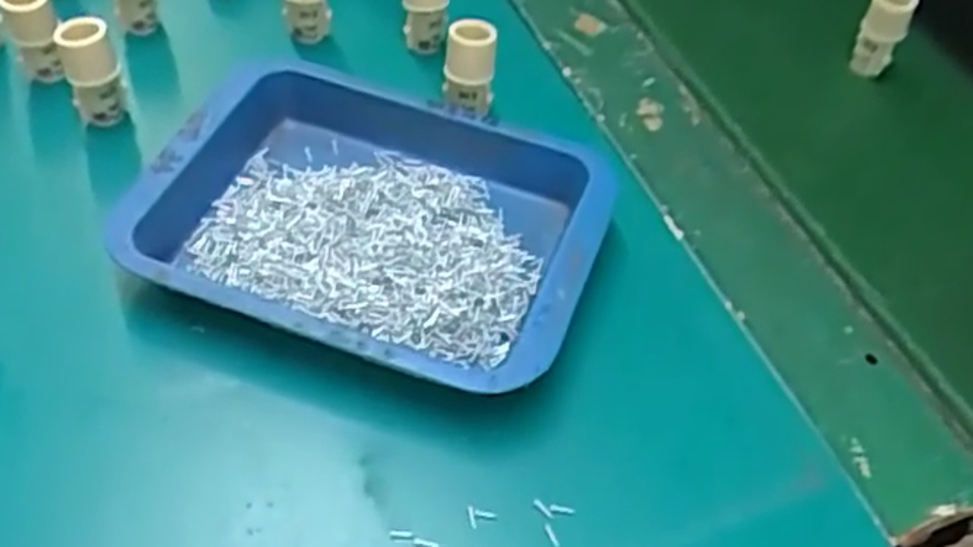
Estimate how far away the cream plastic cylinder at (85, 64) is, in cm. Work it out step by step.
Opposite edges: (74, 17), (109, 127)
Actual span ≈ 4.6 cm
Apparent span = √((109 - 74)² + (127 - 17)²) = 115 px
Focal length ≈ 970 px
Depth = focal length · actual span / apparent span = 970 · 4.6 / 115 = 38.8 cm
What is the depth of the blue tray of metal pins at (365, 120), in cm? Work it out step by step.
Opposite edges: (155, 158), (582, 297)
Actual span ≈ 16.2 cm
Apparent span = √((582 - 155)² + (297 - 158)²) = 449 px
Depth = focal length · actual span / apparent span = 970 · 16.2 / 449 = 35.0 cm
